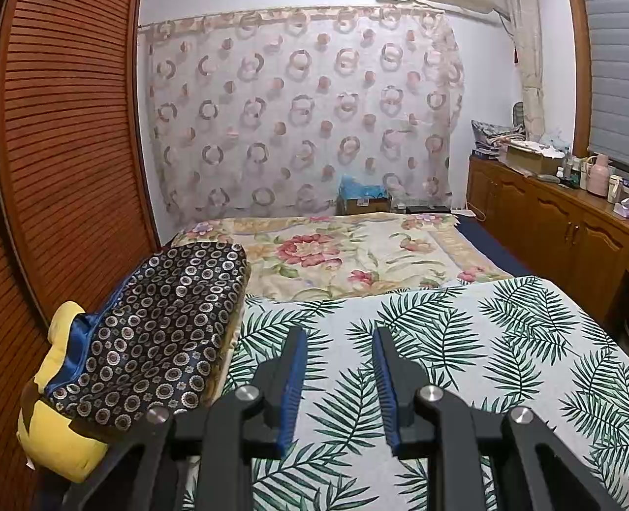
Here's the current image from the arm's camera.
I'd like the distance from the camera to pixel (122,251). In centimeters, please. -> About 96.5 cm
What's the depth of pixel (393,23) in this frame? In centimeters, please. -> About 160.7 cm
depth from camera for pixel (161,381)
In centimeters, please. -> About 23.1 cm
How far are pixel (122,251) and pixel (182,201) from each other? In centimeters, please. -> About 123.8 cm
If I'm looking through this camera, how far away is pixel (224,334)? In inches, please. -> About 12.4 in
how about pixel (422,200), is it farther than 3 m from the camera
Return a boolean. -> False
